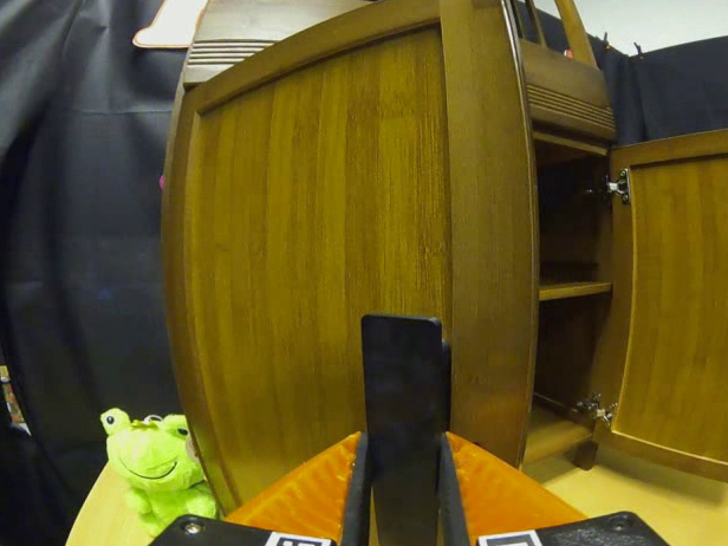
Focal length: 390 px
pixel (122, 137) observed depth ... 57cm.
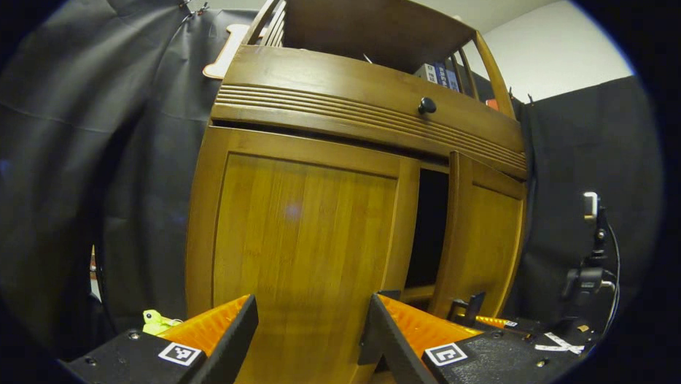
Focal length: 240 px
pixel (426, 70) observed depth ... 55cm.
